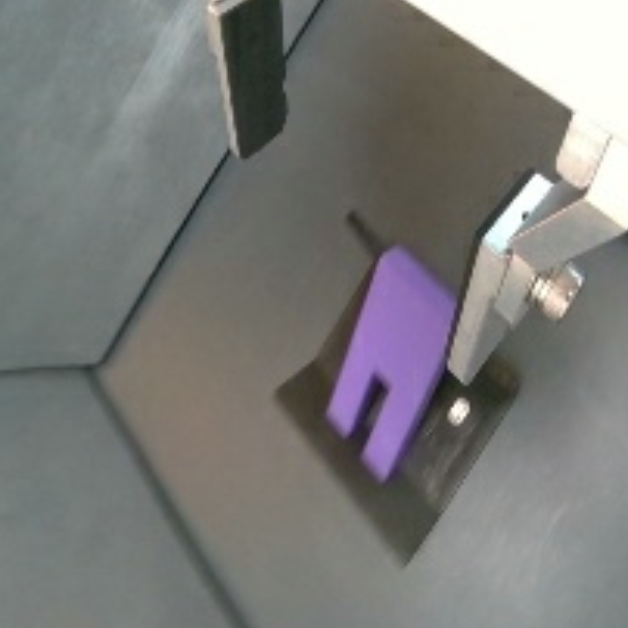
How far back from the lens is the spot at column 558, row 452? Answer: 29.6 centimeters
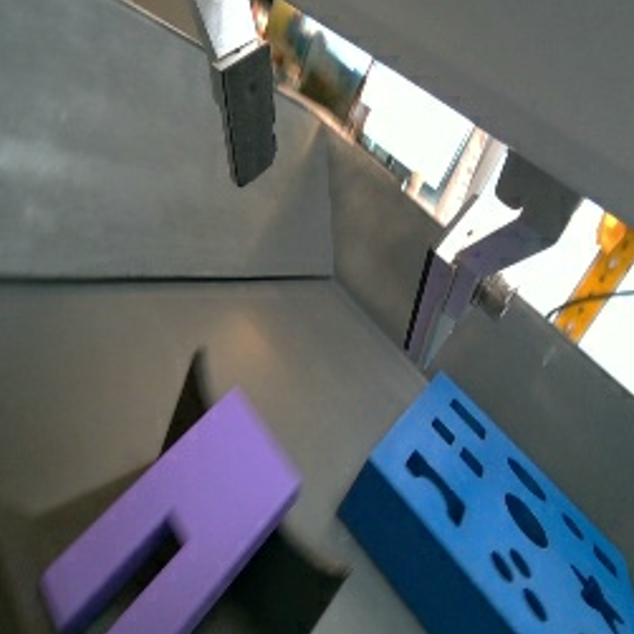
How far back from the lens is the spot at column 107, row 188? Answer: 34.6 centimeters
